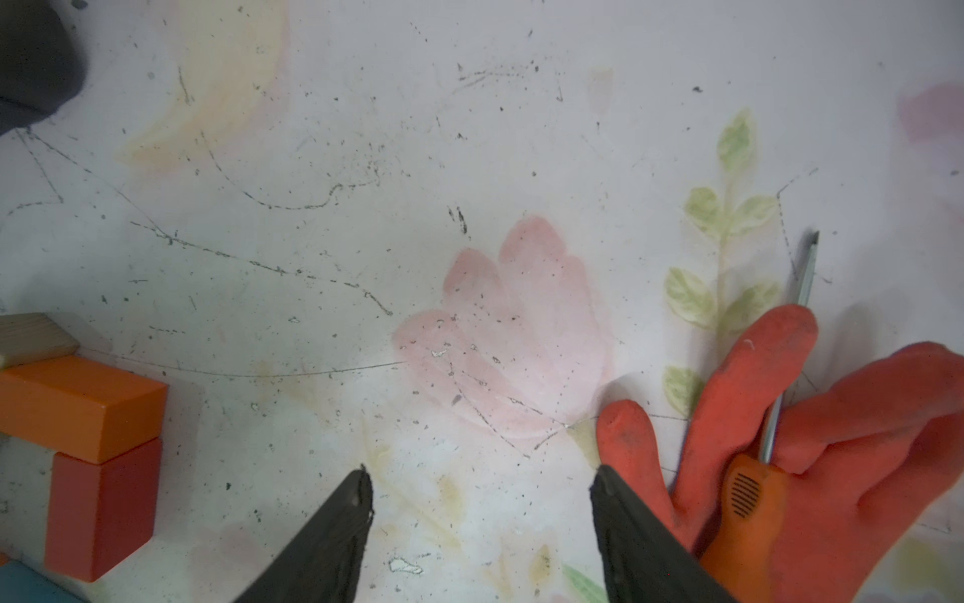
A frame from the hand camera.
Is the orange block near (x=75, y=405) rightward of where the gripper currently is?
No
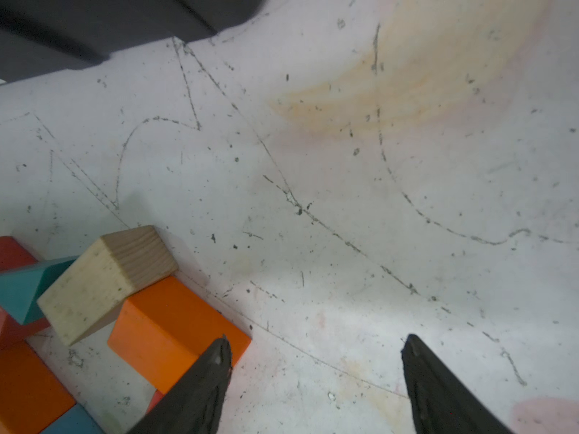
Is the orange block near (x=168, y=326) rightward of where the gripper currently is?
No
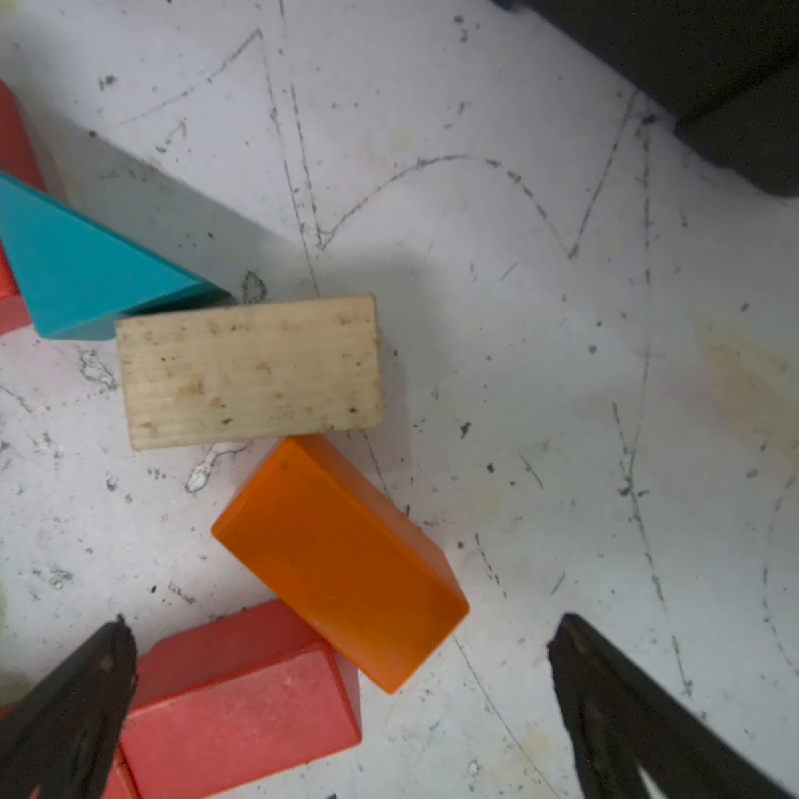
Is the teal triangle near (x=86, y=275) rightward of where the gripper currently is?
No
